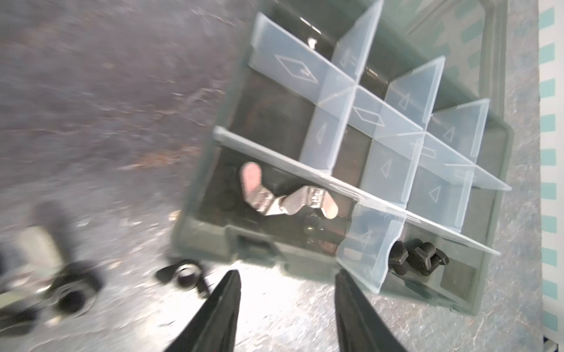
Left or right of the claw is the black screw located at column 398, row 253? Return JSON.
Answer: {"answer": "right"}
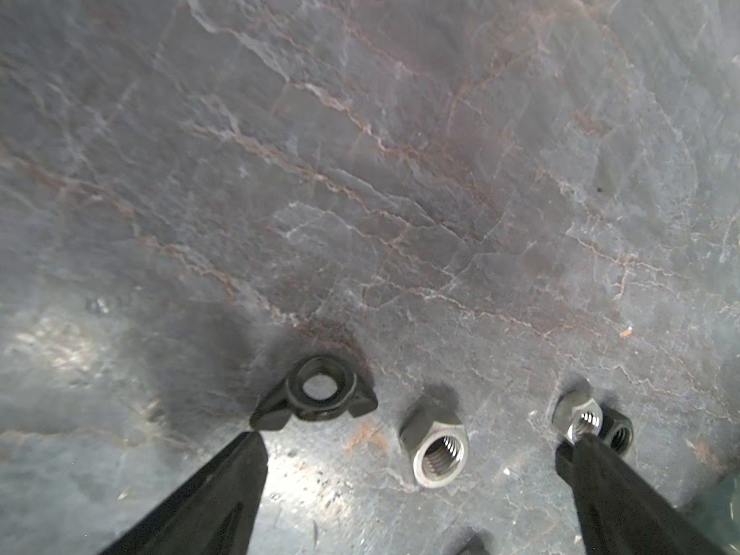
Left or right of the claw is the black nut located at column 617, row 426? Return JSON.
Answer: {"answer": "right"}
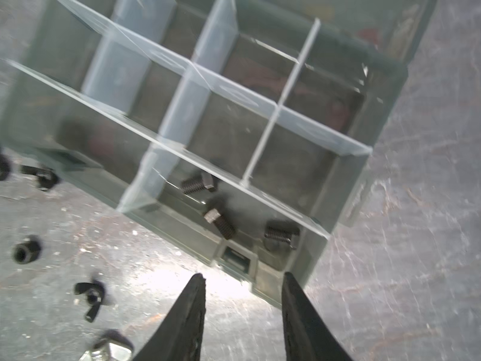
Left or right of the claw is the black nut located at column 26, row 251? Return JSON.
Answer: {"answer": "left"}
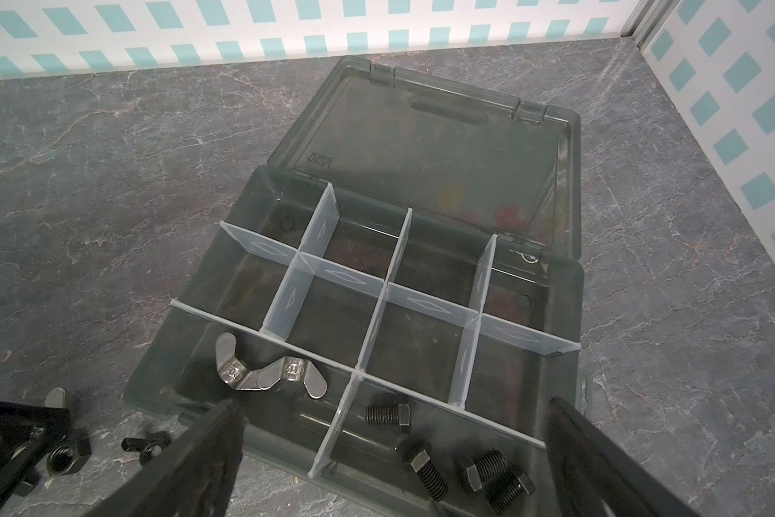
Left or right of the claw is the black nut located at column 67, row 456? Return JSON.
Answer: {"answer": "left"}
